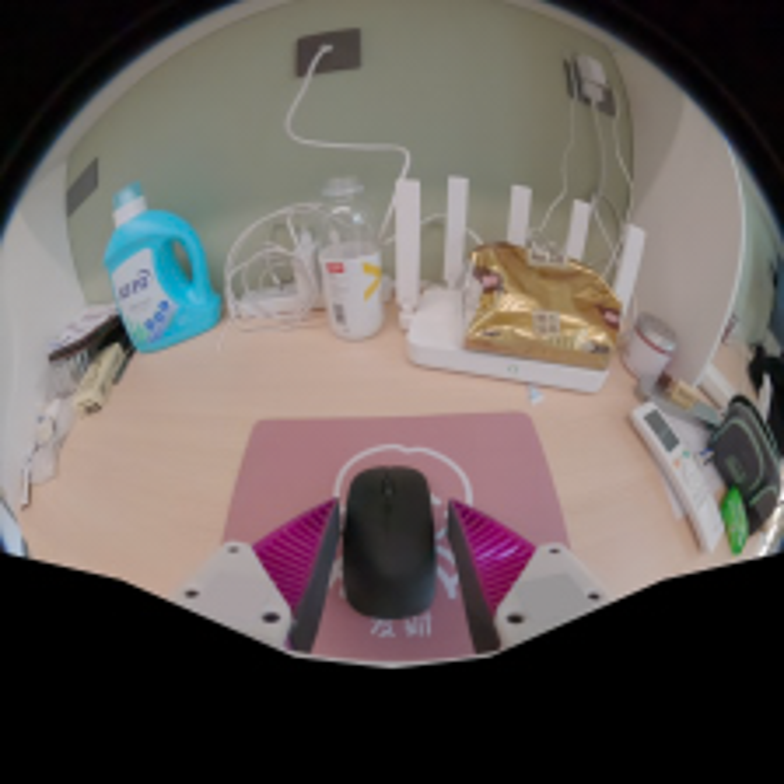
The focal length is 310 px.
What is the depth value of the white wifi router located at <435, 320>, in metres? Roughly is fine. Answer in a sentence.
The depth at the white wifi router located at <435, 320> is 0.33 m.

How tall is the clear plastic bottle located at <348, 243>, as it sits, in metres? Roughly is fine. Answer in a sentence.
As it sits, the clear plastic bottle located at <348, 243> is 0.18 m tall.

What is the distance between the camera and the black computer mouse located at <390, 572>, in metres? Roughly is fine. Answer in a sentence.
The camera sees the black computer mouse located at <390, 572> at a depth of 0.14 m.

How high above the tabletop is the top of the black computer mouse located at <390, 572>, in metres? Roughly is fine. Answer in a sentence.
The top of the black computer mouse located at <390, 572> is 0.05 m above the tabletop.

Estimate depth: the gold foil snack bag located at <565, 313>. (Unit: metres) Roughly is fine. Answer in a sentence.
The camera sees the gold foil snack bag located at <565, 313> at a depth of 0.25 m.

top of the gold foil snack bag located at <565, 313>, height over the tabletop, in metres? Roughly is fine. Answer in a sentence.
The top of the gold foil snack bag located at <565, 313> is 0.12 m above the tabletop.

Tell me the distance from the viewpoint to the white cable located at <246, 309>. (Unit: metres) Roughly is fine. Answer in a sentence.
The estimated depth of the white cable located at <246, 309> from the camera is 0.40 m.

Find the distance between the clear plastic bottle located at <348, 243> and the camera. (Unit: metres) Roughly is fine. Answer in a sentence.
The camera is separated from the clear plastic bottle located at <348, 243> by 0.28 m.

